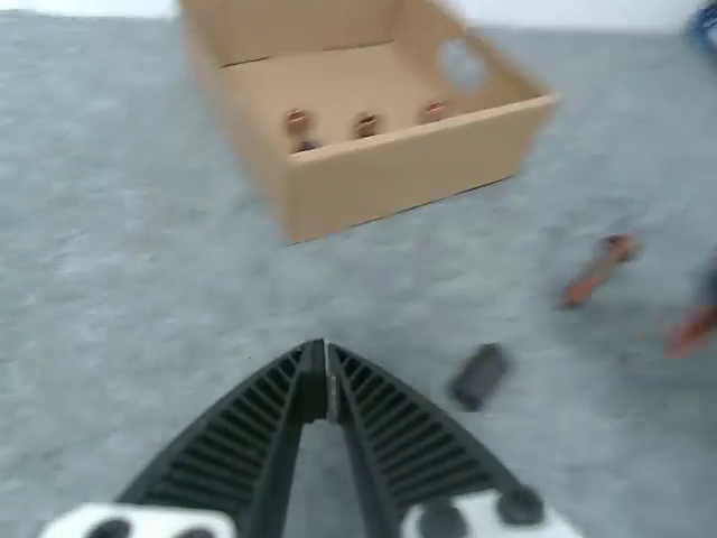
Operator: In this photo, does the spot at pixel x=149, y=519 lie less than 10 cm from the point the shot was taken from? Reply YES or NO.
Robot: YES
Operator: In this photo, does the spot at pixel x=145, y=436 lie less than 13 cm from the point the shot was taken from? Reply YES or NO.
Robot: NO
Operator: In this photo, does the spot at pixel x=651, y=428 lie less than 19 cm from the point the shot was taken from? Reply YES or NO.
Robot: NO
Operator: In this photo, does the spot at pixel x=232, y=95 lie less than 60 cm from the point the shot was taken from? Reply YES or NO.
Robot: YES
Operator: In this photo, does the spot at pixel x=463, y=177 lie less than 50 cm from the point the shot was taken from? Reply YES or NO.
Robot: YES
Operator: In this photo, does the spot at pixel x=26, y=70 lie less than 54 cm from the point the shot was taken from? Reply YES or NO.
Robot: YES
Operator: dist the spot at pixel x=26, y=70 to the spot at pixel x=149, y=519?
Robot: around 39.4 cm
